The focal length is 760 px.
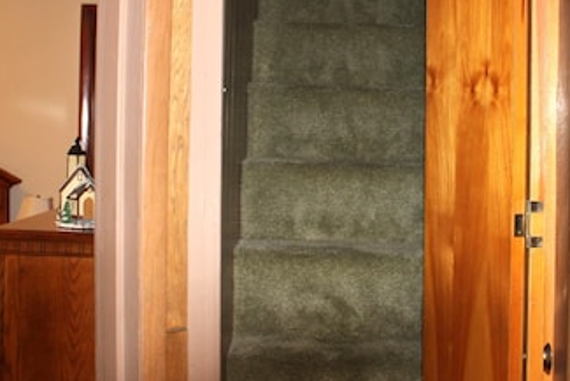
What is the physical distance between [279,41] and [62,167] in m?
1.70

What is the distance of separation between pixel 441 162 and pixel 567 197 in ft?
1.45

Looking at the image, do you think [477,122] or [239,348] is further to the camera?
[239,348]

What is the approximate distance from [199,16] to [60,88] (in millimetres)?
2708

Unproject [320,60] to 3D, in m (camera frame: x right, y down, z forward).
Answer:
(0.14, -0.51, 2.95)

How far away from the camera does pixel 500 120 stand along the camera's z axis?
4.99 ft

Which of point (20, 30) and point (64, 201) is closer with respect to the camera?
point (64, 201)

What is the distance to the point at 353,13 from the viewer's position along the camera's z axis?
3.08 meters

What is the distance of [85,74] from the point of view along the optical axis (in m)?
4.02

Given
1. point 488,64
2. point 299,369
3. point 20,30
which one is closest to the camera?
point 488,64

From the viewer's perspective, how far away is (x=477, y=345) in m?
1.63

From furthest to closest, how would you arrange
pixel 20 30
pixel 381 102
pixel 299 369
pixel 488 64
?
pixel 20 30 → pixel 381 102 → pixel 299 369 → pixel 488 64

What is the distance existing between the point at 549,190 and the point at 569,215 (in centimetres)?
11

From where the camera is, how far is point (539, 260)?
1380 mm

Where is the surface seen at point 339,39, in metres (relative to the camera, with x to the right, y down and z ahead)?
(0.21, -0.59, 2.94)

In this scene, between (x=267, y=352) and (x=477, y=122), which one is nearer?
(x=477, y=122)

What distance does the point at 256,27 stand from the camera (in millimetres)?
2979

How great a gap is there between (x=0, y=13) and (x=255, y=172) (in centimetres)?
214

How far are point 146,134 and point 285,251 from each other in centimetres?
99

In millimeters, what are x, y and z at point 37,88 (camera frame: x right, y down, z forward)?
(-1271, -535, 4109)

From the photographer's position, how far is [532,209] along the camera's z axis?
4.53ft

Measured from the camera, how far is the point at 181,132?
159 cm

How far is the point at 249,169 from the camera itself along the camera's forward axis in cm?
269
